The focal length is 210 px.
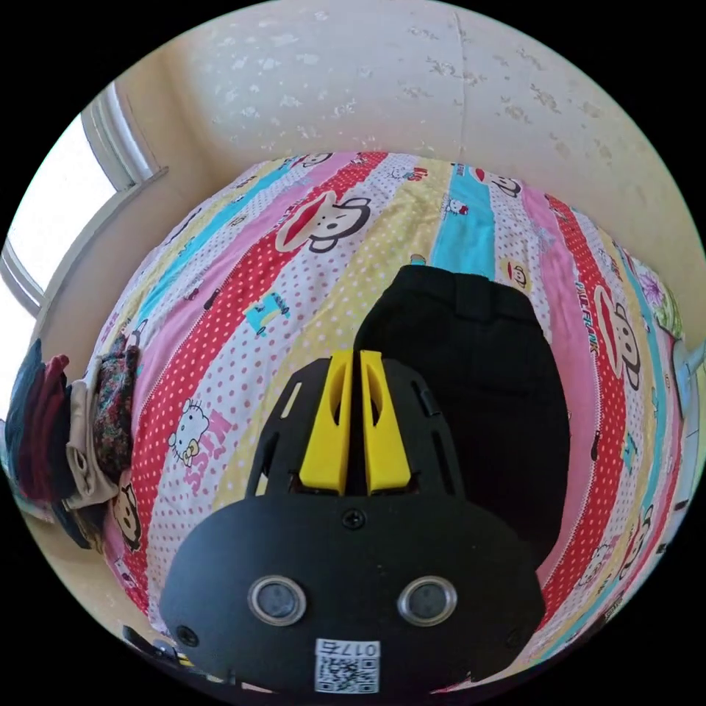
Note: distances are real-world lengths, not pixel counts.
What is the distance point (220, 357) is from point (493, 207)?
51.1 cm

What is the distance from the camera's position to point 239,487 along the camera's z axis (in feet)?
0.493

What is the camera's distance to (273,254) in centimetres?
26.9

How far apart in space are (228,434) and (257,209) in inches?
17.75

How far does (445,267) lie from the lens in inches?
8.80

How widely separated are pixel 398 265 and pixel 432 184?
0.911 feet

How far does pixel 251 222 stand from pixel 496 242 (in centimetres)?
44.3

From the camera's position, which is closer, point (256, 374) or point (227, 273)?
point (256, 374)

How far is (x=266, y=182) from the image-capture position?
1.406 ft

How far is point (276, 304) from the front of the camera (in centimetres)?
22.6

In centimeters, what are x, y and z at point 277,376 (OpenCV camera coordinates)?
(-7.3, 1.6, 19.0)

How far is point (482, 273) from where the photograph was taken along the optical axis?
0.217 meters

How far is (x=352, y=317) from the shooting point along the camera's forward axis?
0.671 ft

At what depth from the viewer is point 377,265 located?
23.0 centimetres

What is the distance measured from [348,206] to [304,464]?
1.219ft

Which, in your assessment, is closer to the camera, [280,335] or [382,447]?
[382,447]

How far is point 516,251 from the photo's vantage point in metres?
0.229

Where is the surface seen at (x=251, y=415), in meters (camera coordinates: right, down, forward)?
(-0.096, 0.053, 0.177)

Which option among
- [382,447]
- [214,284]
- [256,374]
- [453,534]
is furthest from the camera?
[214,284]

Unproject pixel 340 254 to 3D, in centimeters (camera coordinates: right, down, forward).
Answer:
(-1.7, -13.5, 24.5)

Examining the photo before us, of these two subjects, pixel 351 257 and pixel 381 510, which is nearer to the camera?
pixel 381 510

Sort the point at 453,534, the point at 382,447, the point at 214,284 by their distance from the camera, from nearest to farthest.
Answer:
the point at 453,534 → the point at 382,447 → the point at 214,284
